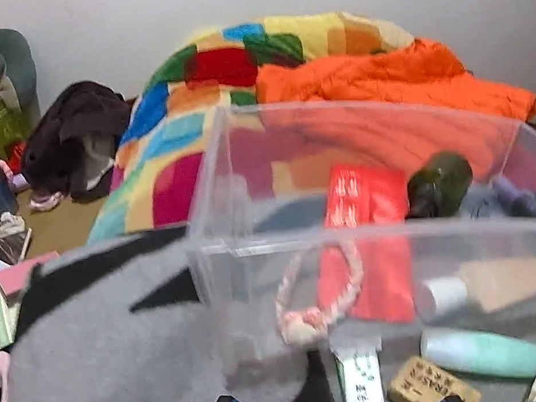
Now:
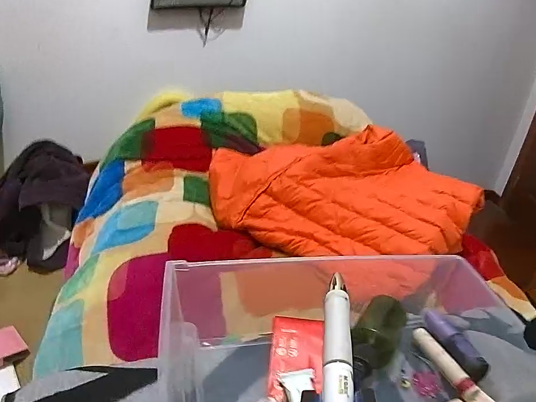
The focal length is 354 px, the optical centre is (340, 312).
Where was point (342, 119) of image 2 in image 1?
[388, 37]
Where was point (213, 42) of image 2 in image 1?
out of view
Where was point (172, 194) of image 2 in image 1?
[219, 106]
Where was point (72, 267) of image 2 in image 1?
[116, 184]
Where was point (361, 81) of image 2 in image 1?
[404, 13]
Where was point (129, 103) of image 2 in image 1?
[166, 46]
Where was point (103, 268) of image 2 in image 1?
[149, 172]
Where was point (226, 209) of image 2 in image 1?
hidden
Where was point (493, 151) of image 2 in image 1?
out of view
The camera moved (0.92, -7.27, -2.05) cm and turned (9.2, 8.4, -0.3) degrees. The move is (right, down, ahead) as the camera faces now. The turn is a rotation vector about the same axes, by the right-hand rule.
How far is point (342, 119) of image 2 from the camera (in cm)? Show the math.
Same point in image 1: (388, 37)
Lens distortion: too large to triangulate
Depth ≈ 83.3 cm
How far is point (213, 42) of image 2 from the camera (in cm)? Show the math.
Same point in image 1: out of view, so can't triangulate
Depth ≈ 112.8 cm
